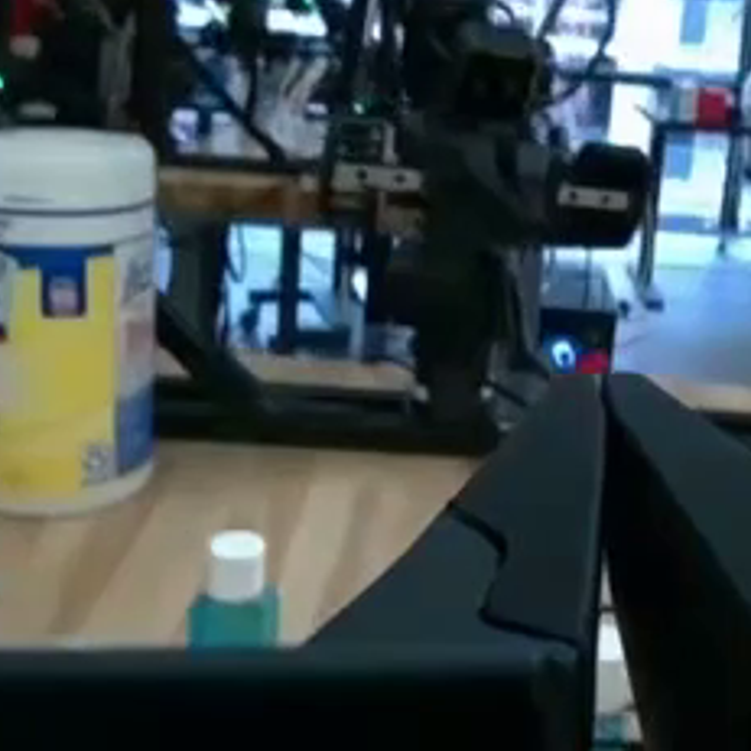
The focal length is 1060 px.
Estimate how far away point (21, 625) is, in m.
0.50
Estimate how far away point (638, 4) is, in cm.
471.9
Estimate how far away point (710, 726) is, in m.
0.07
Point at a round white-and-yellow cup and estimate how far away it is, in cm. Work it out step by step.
Pixel: (56, 316)
Opposite edges: (55, 131), (55, 512)
Size in pixels = 512 − 131 = 381 px
Physical size ≈ 21.4 cm
Distance = focal length × physical size / size in pixels = 1060 × 21.4 / 381 = 59.5 cm
